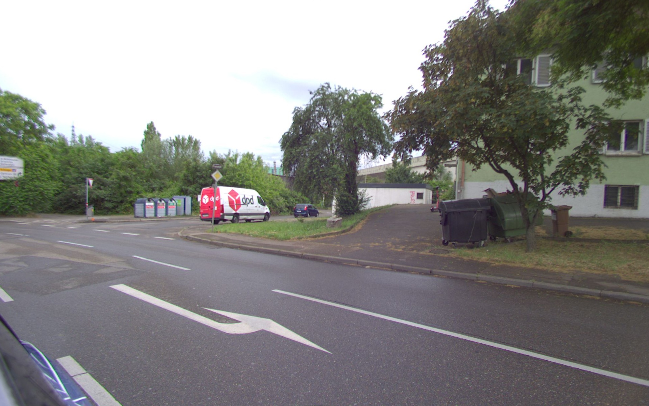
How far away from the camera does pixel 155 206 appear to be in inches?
1181

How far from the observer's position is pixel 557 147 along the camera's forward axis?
9.80 metres

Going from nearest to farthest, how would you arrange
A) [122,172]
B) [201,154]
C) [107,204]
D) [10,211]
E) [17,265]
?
[17,265] → [10,211] → [107,204] → [122,172] → [201,154]

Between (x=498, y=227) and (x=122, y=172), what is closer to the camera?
(x=498, y=227)

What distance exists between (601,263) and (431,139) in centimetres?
471

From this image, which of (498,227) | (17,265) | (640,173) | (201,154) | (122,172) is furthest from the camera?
(201,154)

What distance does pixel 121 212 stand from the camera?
116 feet

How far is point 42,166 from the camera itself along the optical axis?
2847cm

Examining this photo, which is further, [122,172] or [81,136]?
[81,136]

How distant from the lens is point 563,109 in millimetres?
6428

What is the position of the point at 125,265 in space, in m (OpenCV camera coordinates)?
(-4.85, 1.55, 8.43)

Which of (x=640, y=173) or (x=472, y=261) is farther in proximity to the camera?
(x=640, y=173)

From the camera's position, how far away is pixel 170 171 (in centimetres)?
4159

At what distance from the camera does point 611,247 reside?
8716mm

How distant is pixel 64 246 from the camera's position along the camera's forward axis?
1222 centimetres

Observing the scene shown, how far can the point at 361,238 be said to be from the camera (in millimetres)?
12753

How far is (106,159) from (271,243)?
132ft

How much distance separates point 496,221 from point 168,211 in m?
28.4

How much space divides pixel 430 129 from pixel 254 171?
34.6m

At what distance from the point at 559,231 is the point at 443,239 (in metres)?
3.40

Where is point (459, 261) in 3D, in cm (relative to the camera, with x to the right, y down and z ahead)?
(356, 147, 857)

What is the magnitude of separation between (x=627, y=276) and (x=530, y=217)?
2.68 m

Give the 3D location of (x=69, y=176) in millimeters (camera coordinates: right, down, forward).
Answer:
(-29662, -2964, 39962)
